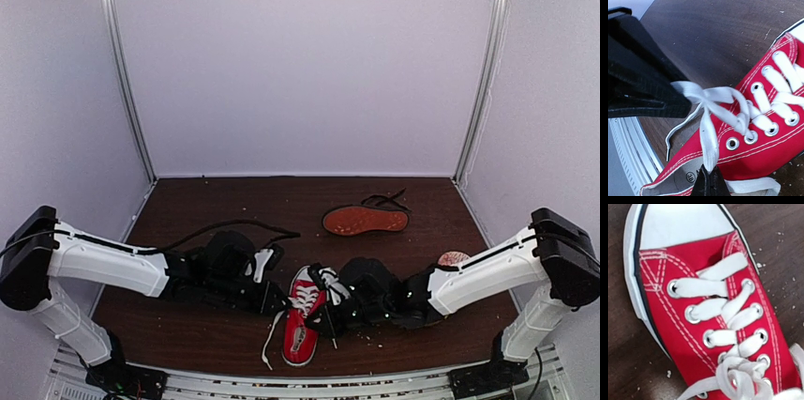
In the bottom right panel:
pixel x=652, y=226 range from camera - 121 mm.
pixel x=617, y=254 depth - 153 mm.
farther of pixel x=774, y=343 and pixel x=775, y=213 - Pixel x=775, y=213.
